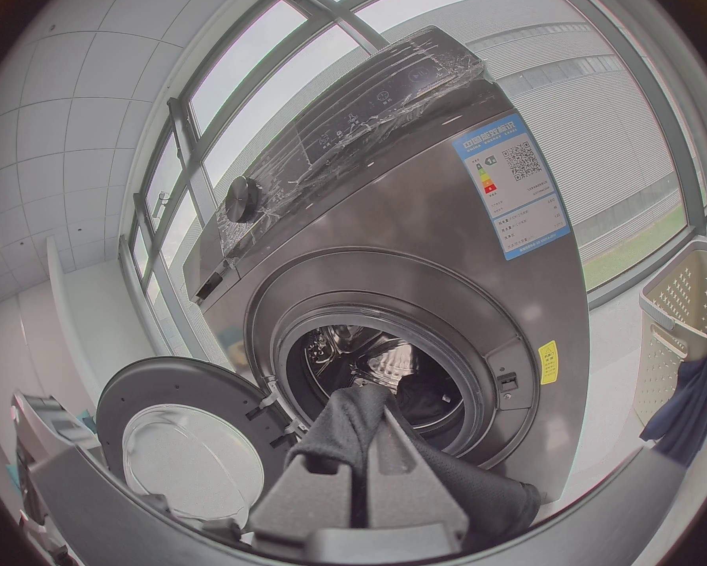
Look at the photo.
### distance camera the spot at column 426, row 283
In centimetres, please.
18.9

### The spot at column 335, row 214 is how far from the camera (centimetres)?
19.7

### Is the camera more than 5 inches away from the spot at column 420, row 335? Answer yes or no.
yes

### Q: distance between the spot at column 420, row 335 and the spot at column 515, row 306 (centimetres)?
9.7

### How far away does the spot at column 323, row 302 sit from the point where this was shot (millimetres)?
249

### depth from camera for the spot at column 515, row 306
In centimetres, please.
15.6

